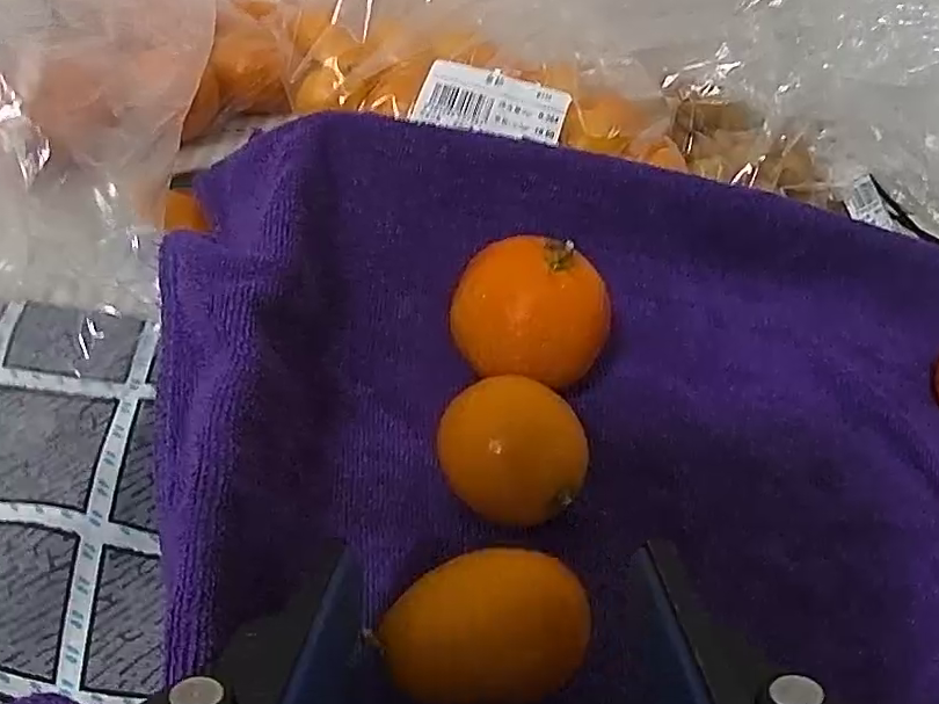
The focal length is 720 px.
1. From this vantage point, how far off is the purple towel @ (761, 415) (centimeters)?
21.2 centimeters
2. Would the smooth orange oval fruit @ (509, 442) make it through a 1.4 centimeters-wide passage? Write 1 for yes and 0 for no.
0
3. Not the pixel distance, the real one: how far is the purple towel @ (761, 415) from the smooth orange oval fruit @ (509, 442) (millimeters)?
101 millimeters
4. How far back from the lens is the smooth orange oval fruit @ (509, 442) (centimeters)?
15.0 centimeters
